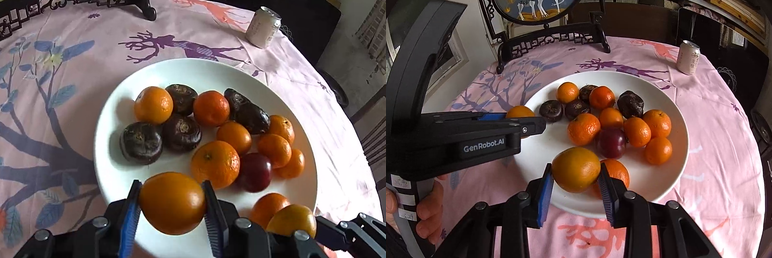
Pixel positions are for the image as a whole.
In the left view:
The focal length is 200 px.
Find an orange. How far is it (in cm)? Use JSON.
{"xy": [172, 204], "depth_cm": 9.3}
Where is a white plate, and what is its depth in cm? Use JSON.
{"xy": [268, 98], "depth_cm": 25.5}
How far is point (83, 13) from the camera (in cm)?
35.0
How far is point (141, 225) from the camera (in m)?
0.14
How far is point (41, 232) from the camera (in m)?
0.07
